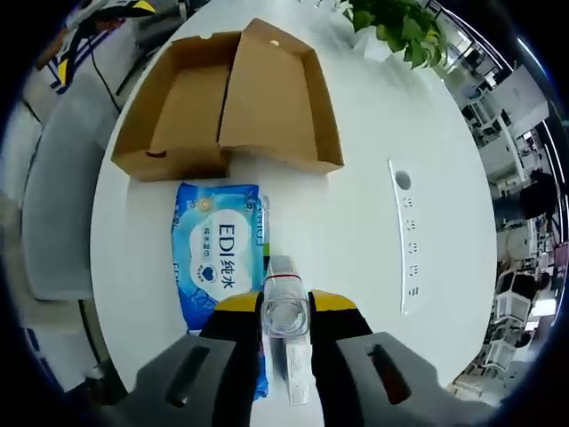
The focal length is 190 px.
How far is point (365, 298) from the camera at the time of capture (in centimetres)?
24.8

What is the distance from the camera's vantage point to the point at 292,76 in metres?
0.289

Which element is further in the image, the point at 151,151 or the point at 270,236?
the point at 270,236

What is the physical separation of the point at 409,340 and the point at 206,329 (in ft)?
1.273

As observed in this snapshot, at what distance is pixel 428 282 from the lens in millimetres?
270

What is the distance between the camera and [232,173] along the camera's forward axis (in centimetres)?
26.0

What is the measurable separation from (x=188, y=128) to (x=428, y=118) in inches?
23.59

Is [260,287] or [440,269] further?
[440,269]

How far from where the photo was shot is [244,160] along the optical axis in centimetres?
26.7

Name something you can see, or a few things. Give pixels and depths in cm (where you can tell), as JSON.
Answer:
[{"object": "grey chair", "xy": [53, 205]}, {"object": "open brown cardboard shoe box", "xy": [227, 98], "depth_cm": 18.6}, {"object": "potted green plant", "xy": [400, 22]}, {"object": "socket strip", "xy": [404, 236], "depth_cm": 28.0}]

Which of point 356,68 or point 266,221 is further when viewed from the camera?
point 356,68

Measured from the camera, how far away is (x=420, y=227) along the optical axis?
0.950 ft

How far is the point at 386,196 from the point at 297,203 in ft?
0.525

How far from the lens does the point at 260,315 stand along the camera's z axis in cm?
9.1

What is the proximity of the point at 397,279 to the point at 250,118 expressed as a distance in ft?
1.092

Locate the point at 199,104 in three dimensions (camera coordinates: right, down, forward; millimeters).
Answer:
(-157, -193, 277)

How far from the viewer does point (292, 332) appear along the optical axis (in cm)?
9.0

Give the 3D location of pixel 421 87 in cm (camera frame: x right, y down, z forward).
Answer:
(48.5, -43.7, 42.1)
